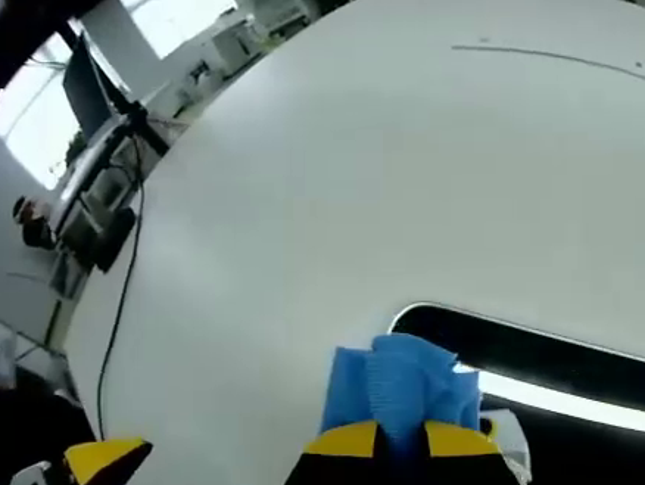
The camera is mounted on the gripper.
Q1. How far does the cloth at (395, 389) lie from the point of view of this shot? Use millimetres.
A1. 97 mm.

Q2. How far does pixel (371, 254) lie from the point of view of this shot? Use millimetres.
A2. 180 mm.

Q3. How far does pixel (284, 386) lie from the point of view of this shot? Use millimetres.
A3. 157 mm.

Q4. How far does pixel (304, 381) lie from the point of view of this shot? Use millimetres.
A4. 154 mm.

Q5. How far does pixel (396, 136) lie from the point of view of this shot? Use millimetres.
A5. 236 mm.

Q6. How far does pixel (466, 46) lie from the point of view of this shot? Use millimetres.
A6. 302 mm.

